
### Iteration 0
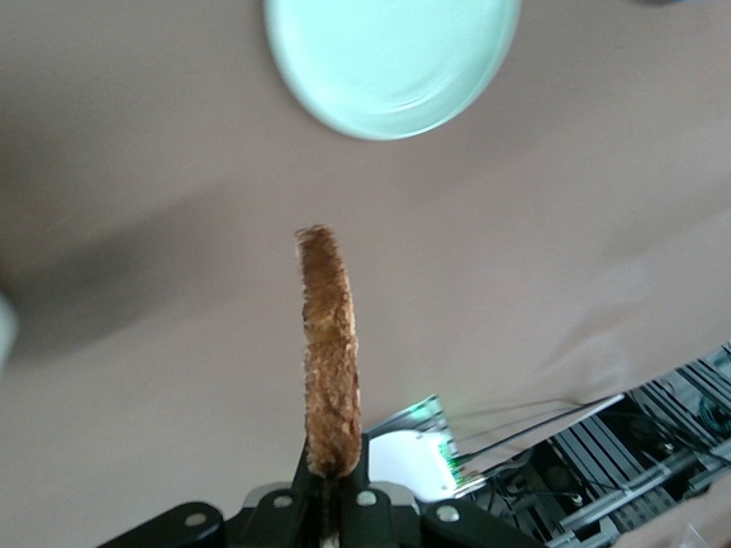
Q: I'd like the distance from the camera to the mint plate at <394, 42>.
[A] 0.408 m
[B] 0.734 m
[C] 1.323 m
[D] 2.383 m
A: [A]

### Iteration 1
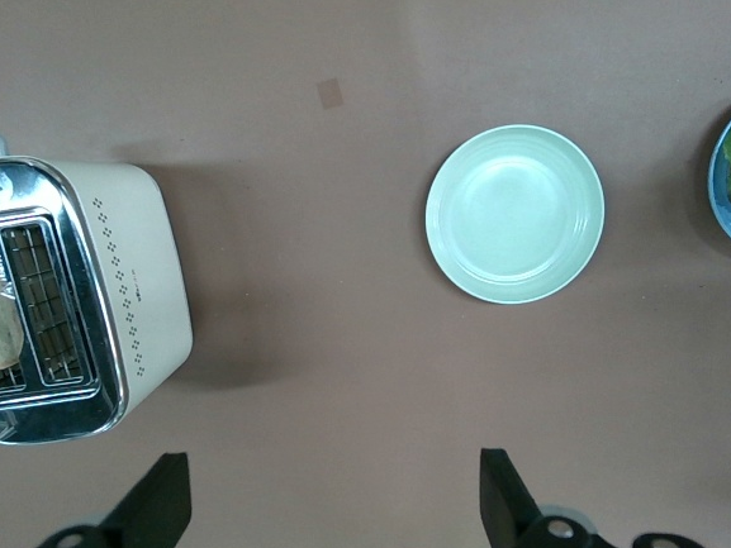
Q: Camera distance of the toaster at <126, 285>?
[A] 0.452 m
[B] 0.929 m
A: [A]
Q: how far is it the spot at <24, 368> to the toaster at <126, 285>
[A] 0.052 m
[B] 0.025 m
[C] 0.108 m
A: [C]
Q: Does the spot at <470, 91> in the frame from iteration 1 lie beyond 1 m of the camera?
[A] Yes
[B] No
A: [B]

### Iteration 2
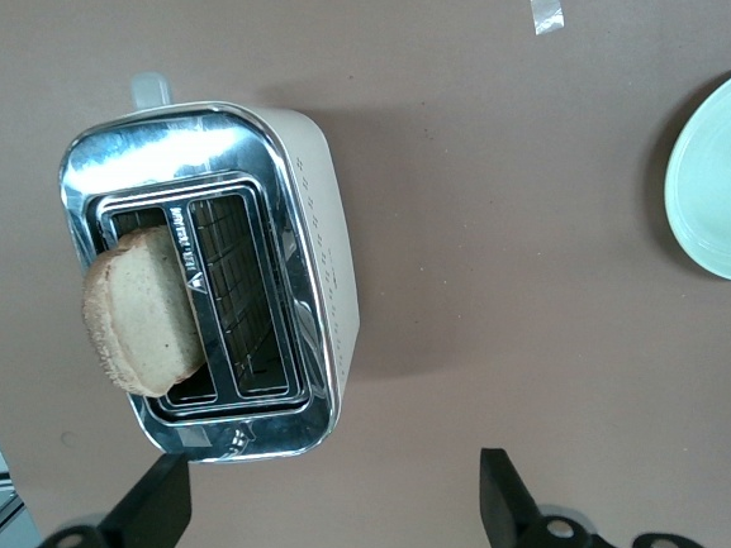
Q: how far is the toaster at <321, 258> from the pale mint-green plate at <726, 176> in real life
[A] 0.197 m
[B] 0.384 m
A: [B]
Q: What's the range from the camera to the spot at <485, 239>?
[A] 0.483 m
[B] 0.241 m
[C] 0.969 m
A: [A]
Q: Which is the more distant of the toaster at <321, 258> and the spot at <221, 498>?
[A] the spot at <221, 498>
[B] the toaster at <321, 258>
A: [A]
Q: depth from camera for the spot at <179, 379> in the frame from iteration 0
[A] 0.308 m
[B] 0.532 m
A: [B]
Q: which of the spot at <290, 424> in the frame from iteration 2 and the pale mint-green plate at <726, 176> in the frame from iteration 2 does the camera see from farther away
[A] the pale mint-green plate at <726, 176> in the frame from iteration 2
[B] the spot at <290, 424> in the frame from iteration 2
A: [A]
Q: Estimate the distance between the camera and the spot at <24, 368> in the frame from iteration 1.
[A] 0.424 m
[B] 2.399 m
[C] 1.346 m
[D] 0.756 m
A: [A]
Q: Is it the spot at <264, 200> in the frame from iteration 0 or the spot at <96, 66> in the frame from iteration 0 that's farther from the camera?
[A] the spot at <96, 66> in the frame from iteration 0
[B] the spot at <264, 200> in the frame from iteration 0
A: [B]
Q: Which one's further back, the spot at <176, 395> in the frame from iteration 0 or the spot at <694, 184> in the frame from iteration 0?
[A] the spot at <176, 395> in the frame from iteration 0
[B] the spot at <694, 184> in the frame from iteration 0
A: [B]
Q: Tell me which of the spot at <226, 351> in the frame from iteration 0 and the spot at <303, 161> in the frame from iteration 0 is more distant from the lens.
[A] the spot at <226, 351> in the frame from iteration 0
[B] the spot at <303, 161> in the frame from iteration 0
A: [A]
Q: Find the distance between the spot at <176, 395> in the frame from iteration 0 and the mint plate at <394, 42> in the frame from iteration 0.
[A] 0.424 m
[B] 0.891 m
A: [A]
